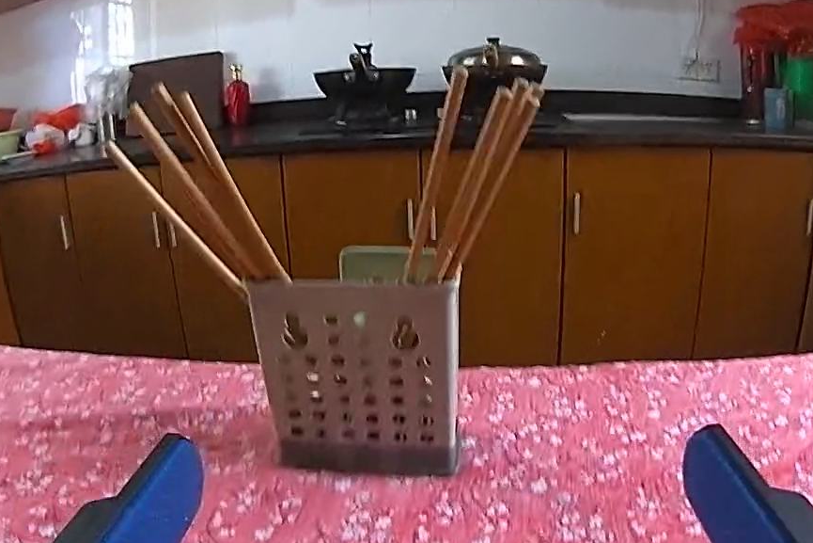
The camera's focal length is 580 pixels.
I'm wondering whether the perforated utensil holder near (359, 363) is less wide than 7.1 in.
Yes.

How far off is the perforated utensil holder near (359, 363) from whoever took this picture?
It's 36.2 cm away.

